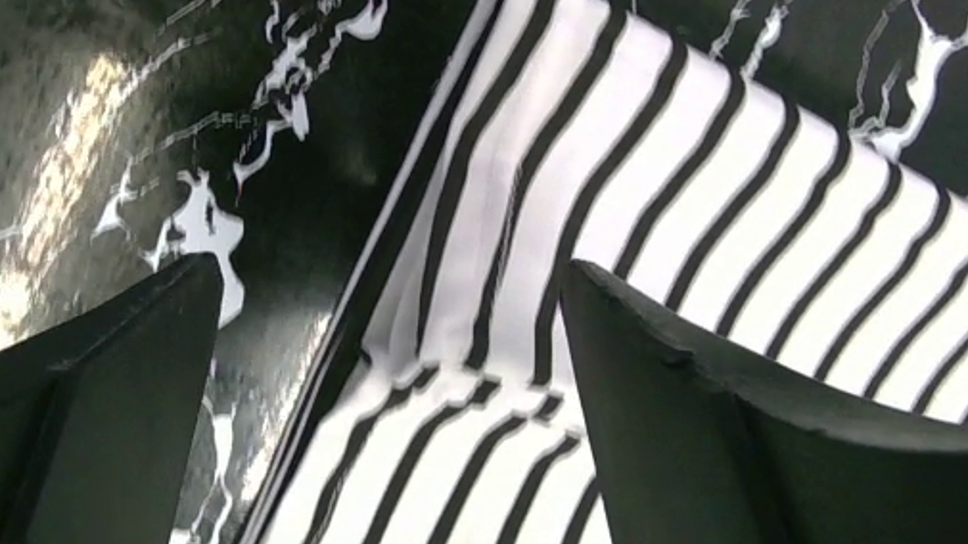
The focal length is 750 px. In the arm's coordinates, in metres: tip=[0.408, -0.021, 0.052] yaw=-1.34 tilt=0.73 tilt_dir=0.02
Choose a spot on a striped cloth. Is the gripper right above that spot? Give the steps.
Striped cloth: pixel (441, 512)
Where the gripper would land: (362, 236)
Gap right in the picture: about 0.023 m
Gap up in the picture: about -0.078 m
Picture right, in the arm's axes = (cos(yaw), sin(yaw)) = (cos(-1.34), sin(-1.34)) = (0.229, -0.973)
Picture up, in the arm's axes = (-sin(yaw), cos(yaw)) = (0.973, 0.229)
Move = gap right * picture right + gap up * picture up = 0.023 * (0.229, -0.973) + (-0.078) * (0.973, 0.229) = (-0.071, -0.040) m
New position = tip + move = (0.408, -0.021) + (-0.071, -0.040) = (0.337, -0.061) m
Distance to move = sqrt((-0.071)^2 + (-0.040)^2) = 0.081 m
Lined up (within 0.02 m)? 0.081 >= 0.02, so no
